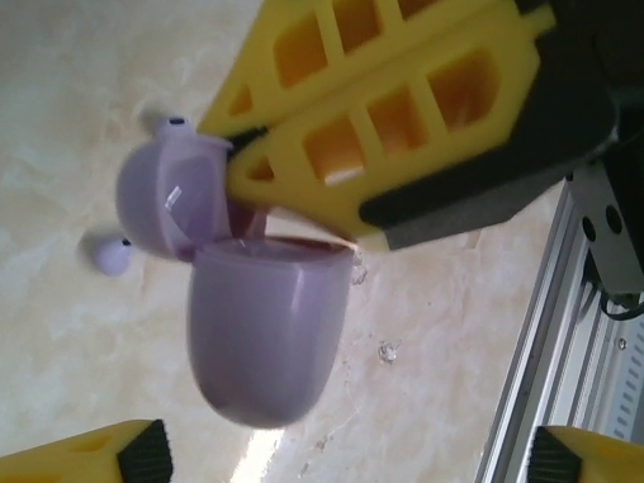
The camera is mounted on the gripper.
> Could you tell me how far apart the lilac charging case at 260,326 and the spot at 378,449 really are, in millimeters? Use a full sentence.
As the crow flies, the lilac charging case at 260,326 to the spot at 378,449 is 237 mm.
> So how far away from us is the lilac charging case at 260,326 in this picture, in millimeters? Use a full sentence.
Along the camera's viewing axis, the lilac charging case at 260,326 is 69 mm out.
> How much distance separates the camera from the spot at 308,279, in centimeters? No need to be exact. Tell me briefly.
The spot at 308,279 sits 7 cm from the camera.
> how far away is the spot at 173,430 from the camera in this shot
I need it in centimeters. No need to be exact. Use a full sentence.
The distance between the lens and the spot at 173,430 is 22 cm.
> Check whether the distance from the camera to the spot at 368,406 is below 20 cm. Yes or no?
no
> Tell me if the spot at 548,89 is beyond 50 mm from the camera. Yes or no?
yes
